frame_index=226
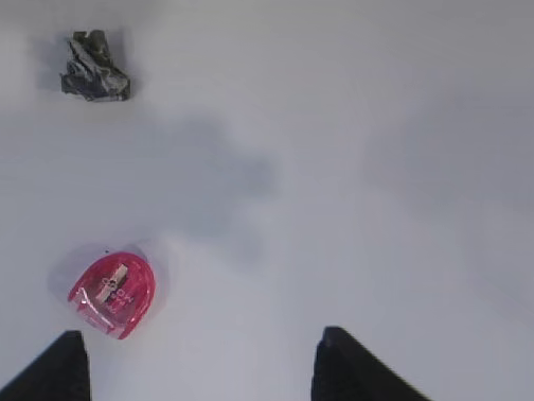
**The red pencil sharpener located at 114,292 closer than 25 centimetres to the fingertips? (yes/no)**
Yes.

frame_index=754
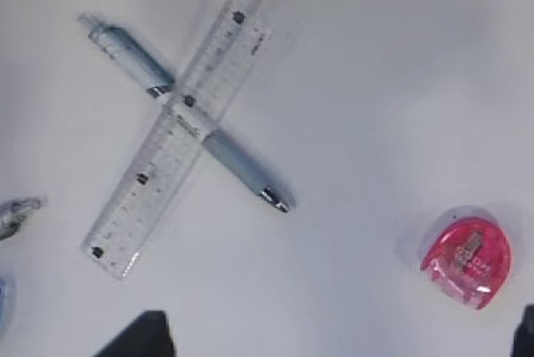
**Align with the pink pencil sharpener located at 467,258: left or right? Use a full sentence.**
For alignment with the pink pencil sharpener located at 467,258, the direction of travel is right.

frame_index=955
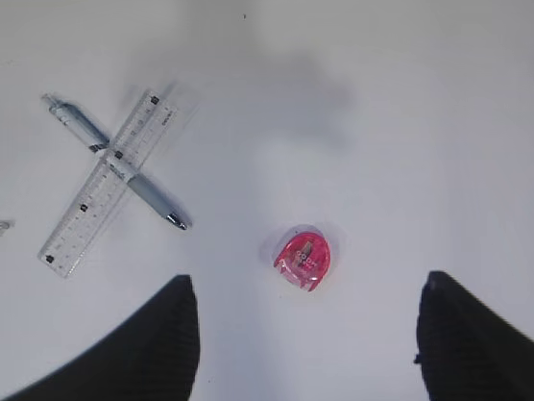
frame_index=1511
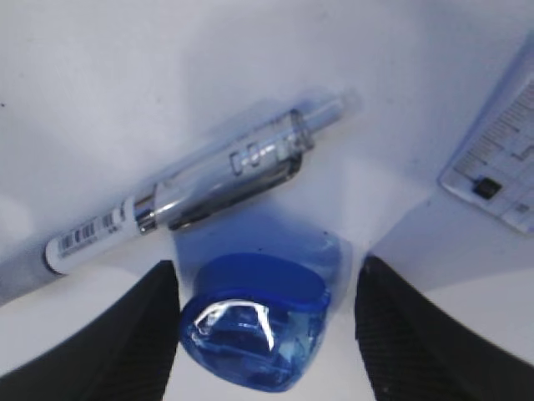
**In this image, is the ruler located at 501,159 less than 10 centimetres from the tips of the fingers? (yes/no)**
Yes.

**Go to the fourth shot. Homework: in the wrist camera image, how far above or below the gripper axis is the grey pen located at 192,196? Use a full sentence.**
In the gripper's frame, the grey pen located at 192,196 sits relative to its pointing line, up or down, at 2.7 centimetres up.

